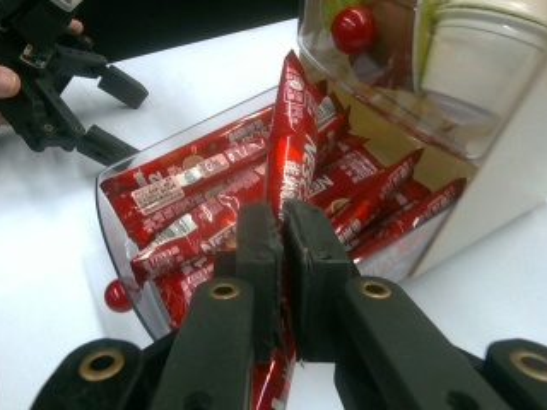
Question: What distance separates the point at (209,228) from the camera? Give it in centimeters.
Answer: 18.7 centimeters

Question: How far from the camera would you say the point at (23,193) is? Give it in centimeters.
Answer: 25.8 centimeters

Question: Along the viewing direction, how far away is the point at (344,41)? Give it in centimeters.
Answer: 14.6 centimeters

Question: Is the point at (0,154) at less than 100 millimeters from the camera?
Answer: no

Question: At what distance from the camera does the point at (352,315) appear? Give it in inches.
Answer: 2.7 inches

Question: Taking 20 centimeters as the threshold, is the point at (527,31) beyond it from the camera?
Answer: no

